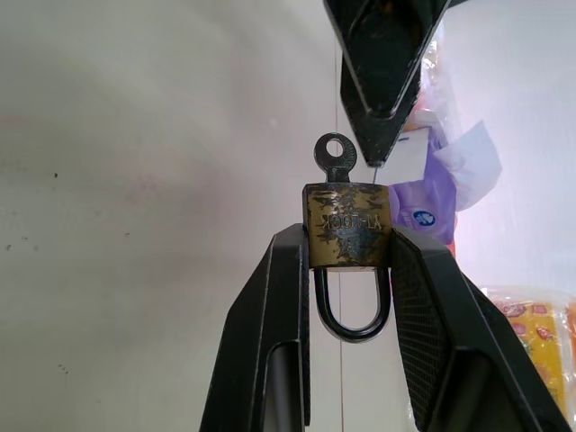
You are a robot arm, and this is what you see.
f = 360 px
Where in the image can you see a brass padlock? [346, 225]
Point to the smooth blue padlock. This image doesn't seem to have a smooth blue padlock in it.
